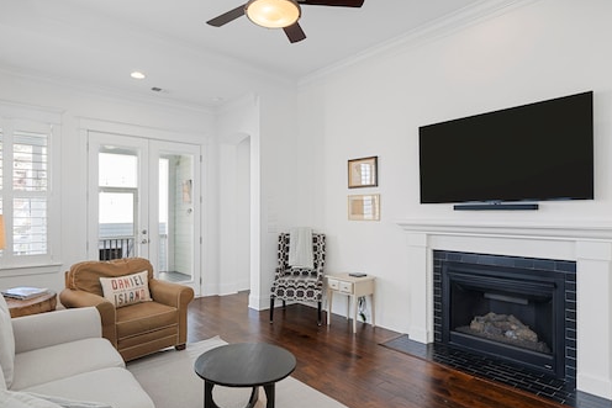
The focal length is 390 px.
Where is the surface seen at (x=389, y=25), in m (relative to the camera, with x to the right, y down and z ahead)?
(0.82, -1.78, 4.01)

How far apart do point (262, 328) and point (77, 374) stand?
95.5 inches

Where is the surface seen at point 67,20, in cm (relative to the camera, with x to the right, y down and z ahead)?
(-218, -168, 353)

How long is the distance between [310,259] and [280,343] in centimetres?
131

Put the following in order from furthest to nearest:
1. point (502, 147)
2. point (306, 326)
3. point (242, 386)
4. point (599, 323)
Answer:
point (306, 326) → point (502, 147) → point (599, 323) → point (242, 386)

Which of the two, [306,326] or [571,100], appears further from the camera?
[306,326]

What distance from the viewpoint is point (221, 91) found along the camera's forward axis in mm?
5282

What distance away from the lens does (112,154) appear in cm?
518

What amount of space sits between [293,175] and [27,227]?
3299 millimetres

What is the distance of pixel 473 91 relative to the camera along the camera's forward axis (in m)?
3.76

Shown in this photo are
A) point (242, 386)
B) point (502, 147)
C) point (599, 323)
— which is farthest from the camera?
point (502, 147)

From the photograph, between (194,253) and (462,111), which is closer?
(462,111)

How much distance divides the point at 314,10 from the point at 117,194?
343cm

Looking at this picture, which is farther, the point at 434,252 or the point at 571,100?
the point at 434,252

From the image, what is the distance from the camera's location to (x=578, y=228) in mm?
2945

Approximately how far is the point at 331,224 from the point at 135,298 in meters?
2.51

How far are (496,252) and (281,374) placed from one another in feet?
7.38

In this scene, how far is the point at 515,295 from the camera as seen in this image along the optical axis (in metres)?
3.53

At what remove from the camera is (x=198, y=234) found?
595 centimetres

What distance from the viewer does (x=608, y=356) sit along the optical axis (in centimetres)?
283

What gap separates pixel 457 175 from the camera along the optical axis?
3.78 meters

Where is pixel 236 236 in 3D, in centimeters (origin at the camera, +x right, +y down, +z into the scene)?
(-115, 53, 639)

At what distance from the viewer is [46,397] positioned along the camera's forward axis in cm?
120
